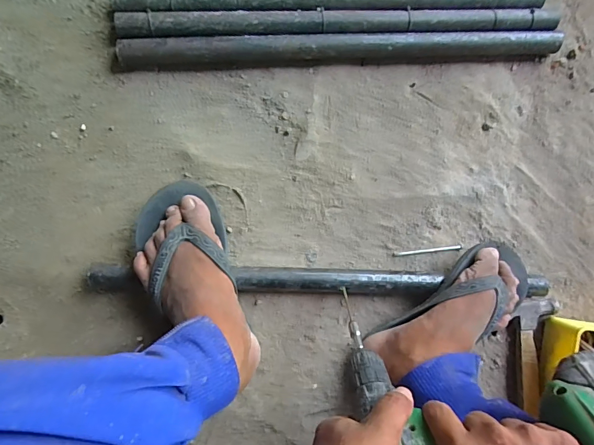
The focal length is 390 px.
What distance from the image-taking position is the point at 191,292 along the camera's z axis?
0.420 meters

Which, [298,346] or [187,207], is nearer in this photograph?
[187,207]

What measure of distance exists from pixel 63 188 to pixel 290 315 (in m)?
0.332

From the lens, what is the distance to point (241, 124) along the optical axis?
0.527 metres

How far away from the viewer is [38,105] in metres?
0.496

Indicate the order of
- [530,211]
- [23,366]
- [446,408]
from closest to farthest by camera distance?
[23,366] < [446,408] < [530,211]

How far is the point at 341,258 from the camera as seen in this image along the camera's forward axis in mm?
535

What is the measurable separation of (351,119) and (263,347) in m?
0.329

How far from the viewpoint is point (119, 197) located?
50.7 cm

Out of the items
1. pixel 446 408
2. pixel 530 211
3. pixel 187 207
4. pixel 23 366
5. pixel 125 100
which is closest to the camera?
pixel 23 366

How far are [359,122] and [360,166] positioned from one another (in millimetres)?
62

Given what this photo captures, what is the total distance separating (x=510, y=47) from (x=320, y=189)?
1.086 ft

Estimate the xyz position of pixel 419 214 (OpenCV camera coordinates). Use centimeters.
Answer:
(17.0, -1.1, 54.9)

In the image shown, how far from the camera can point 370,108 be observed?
0.548 meters

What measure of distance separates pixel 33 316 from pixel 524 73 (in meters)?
0.745

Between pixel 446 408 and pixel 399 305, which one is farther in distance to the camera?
pixel 399 305

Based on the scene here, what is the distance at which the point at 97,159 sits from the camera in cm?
50.3

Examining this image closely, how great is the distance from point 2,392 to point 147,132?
0.348 m

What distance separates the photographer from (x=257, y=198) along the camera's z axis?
1.715 ft

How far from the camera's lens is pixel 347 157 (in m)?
0.538

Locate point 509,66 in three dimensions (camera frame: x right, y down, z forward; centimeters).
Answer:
(31.0, -22.7, 57.4)

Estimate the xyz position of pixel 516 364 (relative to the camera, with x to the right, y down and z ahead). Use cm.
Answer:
(30.4, 19.7, 54.5)

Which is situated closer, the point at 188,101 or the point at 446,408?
the point at 446,408
